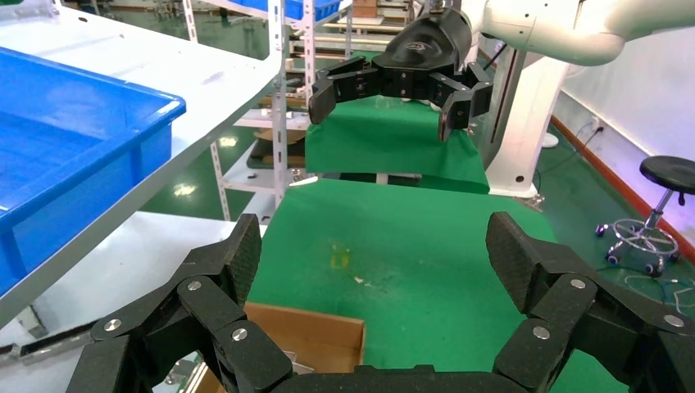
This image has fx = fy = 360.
Q1. Range to the surface at 85,80? Measure in centimeters. A rough figure will do. Answer in JSON.
A1. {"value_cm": 35}

Q2. Range to the surface at 556,138? Measure in centimeters. A rough figure will do. Answer in JSON.
A2. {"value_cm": 314}

Q3. Range to the surface at 192,129? Measure in centimeters. A rough figure will do. Answer in JSON.
A3. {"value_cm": 44}

Q4. Range to the surface at 352,349? Measure in centimeters. A rough figure will do. Answer in JSON.
A4. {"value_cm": 51}

Q5. Range to the surface at 597,77? Measure in centimeters. A rough figure will do. Answer in JSON.
A5. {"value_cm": 289}

Q6. Range to the surface at 37,47? Measure in centimeters. A rough figure will do. Answer in JSON.
A6. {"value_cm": 56}

